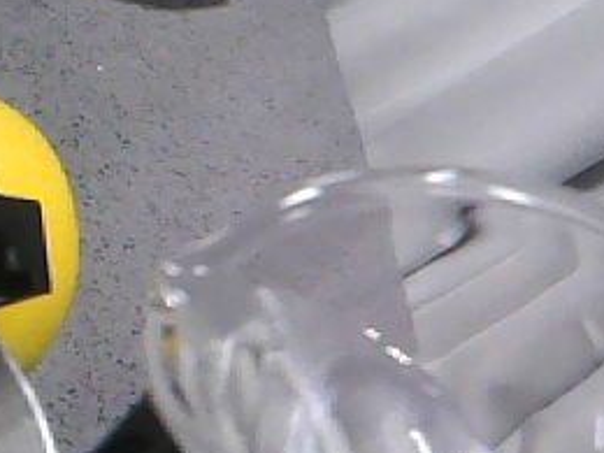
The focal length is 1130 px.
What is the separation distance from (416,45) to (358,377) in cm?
58.8

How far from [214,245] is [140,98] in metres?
0.409

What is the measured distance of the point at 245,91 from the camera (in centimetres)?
60.3

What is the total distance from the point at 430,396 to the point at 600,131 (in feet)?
1.649

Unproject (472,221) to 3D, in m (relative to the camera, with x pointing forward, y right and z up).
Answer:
(0.126, 0.019, 0.000)

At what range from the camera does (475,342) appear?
0.422 feet

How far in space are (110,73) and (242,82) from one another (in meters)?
0.108

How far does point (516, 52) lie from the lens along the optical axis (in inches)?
25.28

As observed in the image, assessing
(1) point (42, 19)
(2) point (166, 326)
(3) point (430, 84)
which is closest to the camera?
(2) point (166, 326)

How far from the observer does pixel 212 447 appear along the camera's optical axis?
0.105m

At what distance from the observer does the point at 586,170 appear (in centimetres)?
62.5

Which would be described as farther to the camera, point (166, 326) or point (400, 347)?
point (400, 347)

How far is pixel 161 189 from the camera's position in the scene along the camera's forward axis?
1.657 ft

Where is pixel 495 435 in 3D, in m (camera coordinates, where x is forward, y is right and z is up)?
(0.129, 0.022, -0.024)

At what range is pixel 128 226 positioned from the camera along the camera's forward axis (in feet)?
1.557

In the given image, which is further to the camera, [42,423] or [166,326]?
[42,423]

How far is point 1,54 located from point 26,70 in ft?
0.042

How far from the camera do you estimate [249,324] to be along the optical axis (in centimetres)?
12.1

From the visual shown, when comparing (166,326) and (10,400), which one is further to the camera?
(10,400)

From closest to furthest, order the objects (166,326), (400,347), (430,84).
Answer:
(166,326) → (400,347) → (430,84)

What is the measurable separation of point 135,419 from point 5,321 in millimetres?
200

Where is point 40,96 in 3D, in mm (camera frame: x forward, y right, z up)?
(465, -102, 52)

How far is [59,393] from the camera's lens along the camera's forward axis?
0.407m
